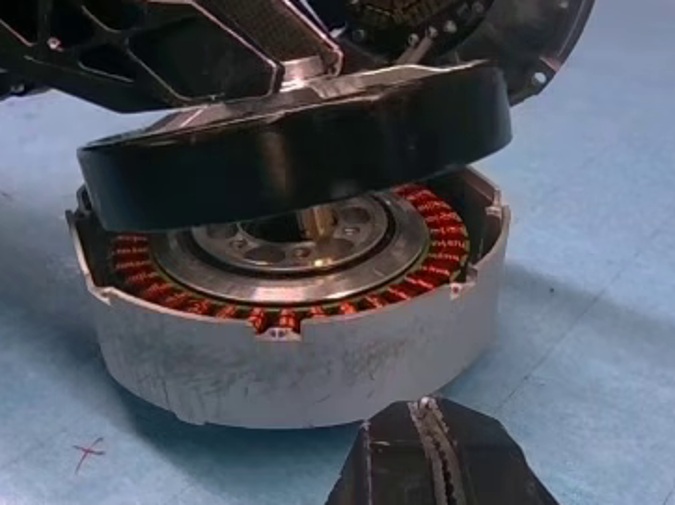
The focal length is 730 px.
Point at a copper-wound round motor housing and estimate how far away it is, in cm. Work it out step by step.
Pixel: (256, 366)
Edge pixels: (94, 315), (496, 291)
Span in the image = sqrt((496 - 94)^2 + (315 - 291)^2) = 403 px
Actual span ≈ 7.9 cm
Distance from the camera = focal length * actual span / span in the image = 730 * 7.9 / 403 = 14.3 cm
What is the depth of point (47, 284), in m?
0.198
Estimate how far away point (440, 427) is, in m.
0.085
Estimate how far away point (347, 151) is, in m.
0.106
